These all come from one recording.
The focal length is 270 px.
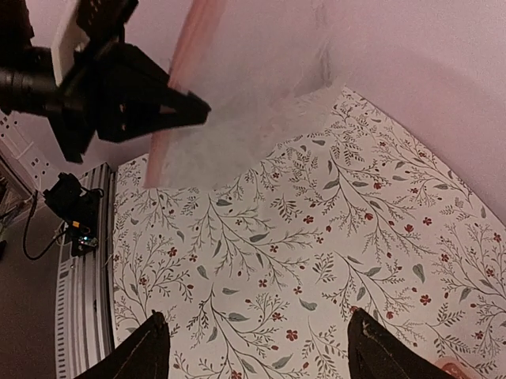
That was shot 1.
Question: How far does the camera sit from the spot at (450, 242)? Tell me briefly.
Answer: 14.1 inches, roughly.

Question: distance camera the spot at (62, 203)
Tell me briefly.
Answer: Estimated at 18.2 inches.

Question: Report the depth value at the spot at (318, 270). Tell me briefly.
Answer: Approximately 15.3 inches.

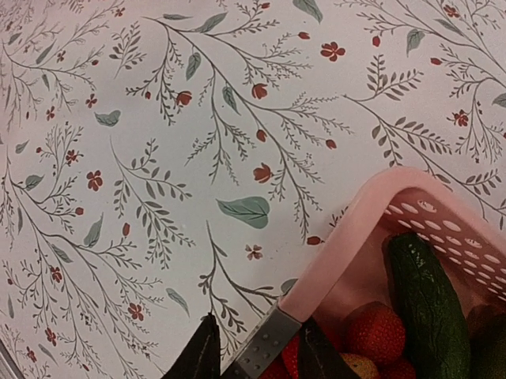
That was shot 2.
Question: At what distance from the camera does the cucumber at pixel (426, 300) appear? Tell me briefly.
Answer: 4.6 inches or so.

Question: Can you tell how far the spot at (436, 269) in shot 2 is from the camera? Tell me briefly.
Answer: It's 4.7 inches away.

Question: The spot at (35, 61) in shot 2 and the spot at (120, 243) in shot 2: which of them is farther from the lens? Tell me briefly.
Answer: That's the spot at (35, 61) in shot 2.

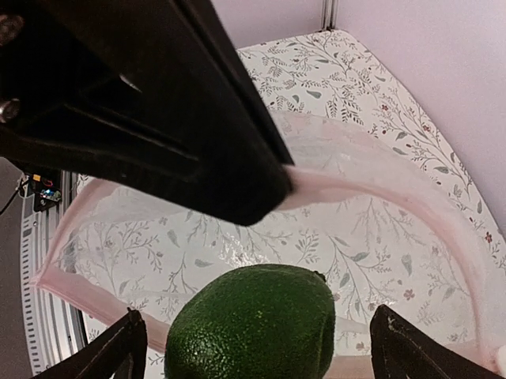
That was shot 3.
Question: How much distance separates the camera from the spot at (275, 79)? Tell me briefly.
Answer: 20.7 inches.

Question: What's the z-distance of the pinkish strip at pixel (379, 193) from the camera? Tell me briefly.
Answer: Somewhere near 15.4 inches.

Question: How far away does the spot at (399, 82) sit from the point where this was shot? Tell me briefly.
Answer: 20.0 inches.

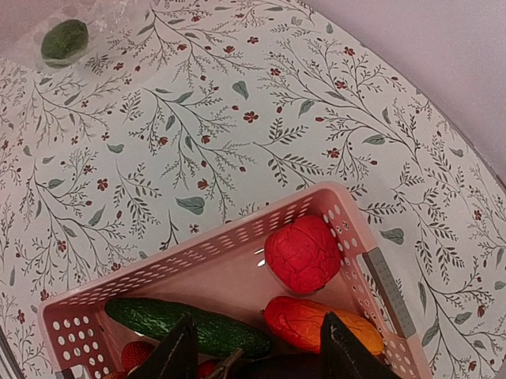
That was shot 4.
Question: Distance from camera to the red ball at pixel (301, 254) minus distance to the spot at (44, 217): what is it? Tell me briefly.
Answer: About -3.0 inches.

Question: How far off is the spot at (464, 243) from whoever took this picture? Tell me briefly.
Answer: About 10.4 inches.

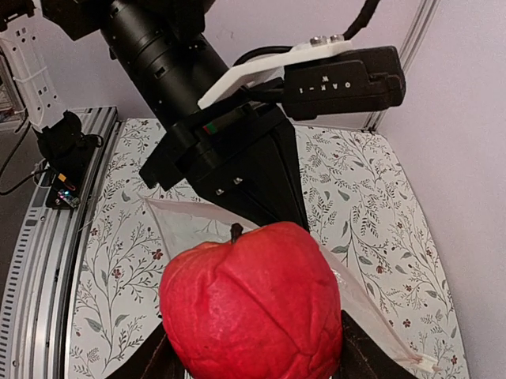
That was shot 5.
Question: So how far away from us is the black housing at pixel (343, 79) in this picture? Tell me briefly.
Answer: 3.7 inches.

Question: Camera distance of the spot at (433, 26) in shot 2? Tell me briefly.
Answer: Somewhere near 6.3 inches.

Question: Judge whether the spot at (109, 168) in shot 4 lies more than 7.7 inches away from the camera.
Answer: yes

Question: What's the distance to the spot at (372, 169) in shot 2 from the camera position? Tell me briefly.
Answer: Roughly 6.3 inches from the viewpoint.

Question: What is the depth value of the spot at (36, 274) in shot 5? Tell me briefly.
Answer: 13.6 inches or so.

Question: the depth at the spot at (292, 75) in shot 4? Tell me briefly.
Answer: About 13.4 inches from the camera.

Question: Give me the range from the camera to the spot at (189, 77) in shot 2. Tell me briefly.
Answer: Roughly 7.1 inches from the viewpoint.

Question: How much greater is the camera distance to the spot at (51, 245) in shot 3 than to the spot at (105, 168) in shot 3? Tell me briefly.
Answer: About 13.3 inches further away.

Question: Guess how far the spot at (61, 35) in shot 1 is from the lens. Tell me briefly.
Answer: Estimated at 4.4 inches.

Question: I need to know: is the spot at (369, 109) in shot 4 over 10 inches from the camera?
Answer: yes

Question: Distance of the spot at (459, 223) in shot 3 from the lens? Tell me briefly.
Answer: That's 13.8 inches.

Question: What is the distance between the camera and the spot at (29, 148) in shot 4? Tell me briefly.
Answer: Estimated at 12.5 inches.

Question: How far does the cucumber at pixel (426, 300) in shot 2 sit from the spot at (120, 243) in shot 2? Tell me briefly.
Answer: ~7.9 inches

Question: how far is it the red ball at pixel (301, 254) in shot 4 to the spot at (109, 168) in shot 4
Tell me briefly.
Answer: About 9.9 inches apart.

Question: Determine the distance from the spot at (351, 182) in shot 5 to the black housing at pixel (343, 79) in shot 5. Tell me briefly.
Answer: 20.4 inches

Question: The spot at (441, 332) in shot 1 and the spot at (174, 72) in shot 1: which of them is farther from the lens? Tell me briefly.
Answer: The spot at (441, 332) in shot 1 is further.

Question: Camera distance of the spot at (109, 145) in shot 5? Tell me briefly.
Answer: 21.6 inches.

